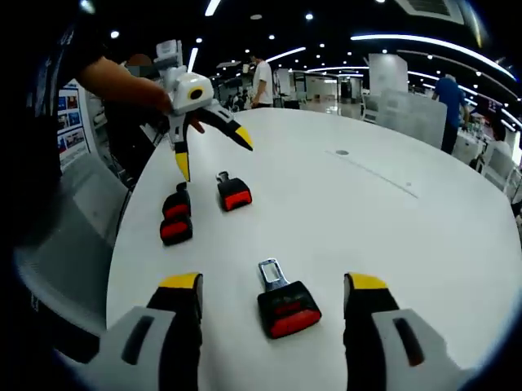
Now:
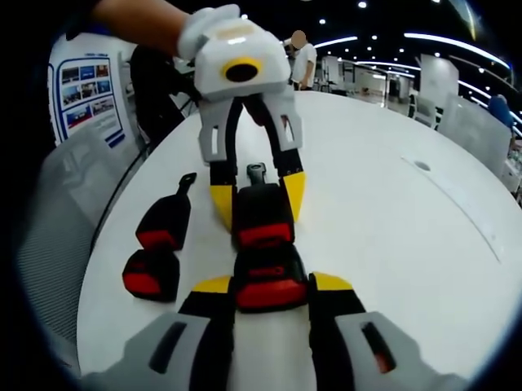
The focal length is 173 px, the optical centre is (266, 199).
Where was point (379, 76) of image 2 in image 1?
[330, 81]
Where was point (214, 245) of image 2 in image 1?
[207, 211]
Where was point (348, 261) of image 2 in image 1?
[278, 204]
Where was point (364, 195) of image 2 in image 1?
[289, 176]
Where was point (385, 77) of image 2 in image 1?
[336, 81]
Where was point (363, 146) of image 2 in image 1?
[295, 148]
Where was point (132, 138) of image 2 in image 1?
[106, 168]
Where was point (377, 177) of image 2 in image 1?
[300, 165]
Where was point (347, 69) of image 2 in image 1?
[298, 79]
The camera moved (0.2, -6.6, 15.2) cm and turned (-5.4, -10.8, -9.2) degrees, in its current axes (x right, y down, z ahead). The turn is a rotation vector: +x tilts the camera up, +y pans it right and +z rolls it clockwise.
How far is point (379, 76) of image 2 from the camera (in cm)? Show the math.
In image 1: (330, 81)
Lens distortion: too large to triangulate
Depth ≈ 360.7 cm
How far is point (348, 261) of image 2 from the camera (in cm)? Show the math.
In image 1: (278, 204)
Lens distortion: too large to triangulate
Depth ≈ 13.1 cm
